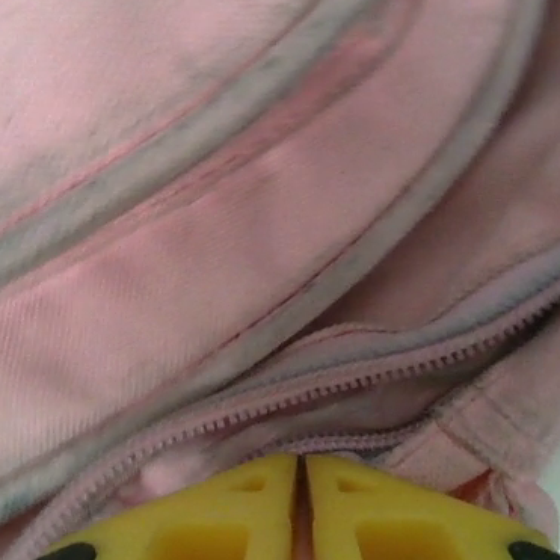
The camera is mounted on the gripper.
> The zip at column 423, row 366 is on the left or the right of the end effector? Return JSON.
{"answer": "right"}
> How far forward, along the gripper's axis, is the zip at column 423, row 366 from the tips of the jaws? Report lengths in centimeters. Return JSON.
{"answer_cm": 1.3}
